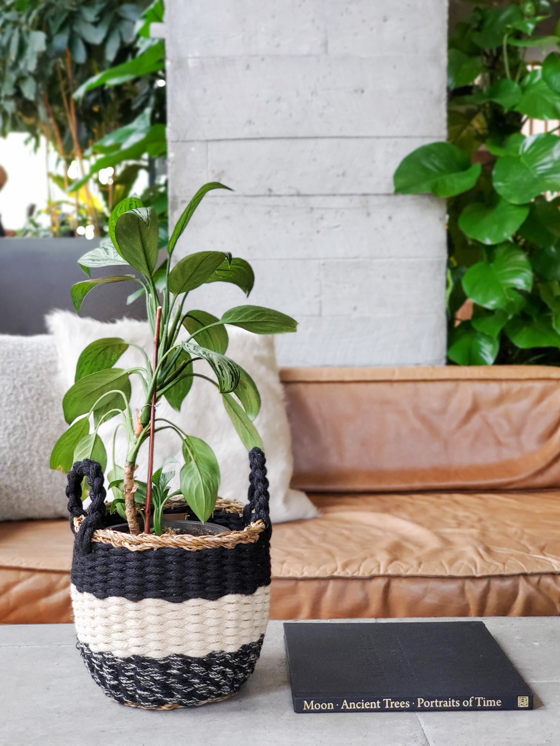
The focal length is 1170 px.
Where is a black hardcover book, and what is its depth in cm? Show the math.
Location: (400, 668)
Endpoints: (288, 662), (519, 675)
Apparent size = √((519 - 288)² + (675 - 662)²) = 231 px
Actual size ≈ 29.6 cm
Depth = focal length × actual size / apparent size = 1170 × 29.6 / 231 = 149.9 cm
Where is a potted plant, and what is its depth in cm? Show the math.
Location: (155, 567)
Endpoints: (151, 209), (166, 708)
Apparent size = √((166 - 151)² + (708 - 209)²) = 499 px
Actual size ≈ 59.6 cm
Depth = focal length × actual size / apparent size = 1170 × 59.6 / 499 = 139.7 cm
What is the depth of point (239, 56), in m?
3.149
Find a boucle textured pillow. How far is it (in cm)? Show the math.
Location: (199, 410)
Endpoints: (48, 315), (315, 508)
Apparent size = √((315 - 48)² + (508 - 315)²) = 329 px
Actual size ≈ 68.8 cm
Depth = focal length × actual size / apparent size = 1170 × 68.8 / 329 = 244.7 cm
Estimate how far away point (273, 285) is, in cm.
323.1
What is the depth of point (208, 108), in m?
3.187
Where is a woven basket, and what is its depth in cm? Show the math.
Location: (170, 598)
Endpoints: (167, 708), (255, 448)
Apparent size = √((255 - 167)² + (708 - 448)²) = 274 px
Actual size ≈ 32.2 cm
Depth = focal length × actual size / apparent size = 1170 × 32.2 / 274 = 137.5 cm
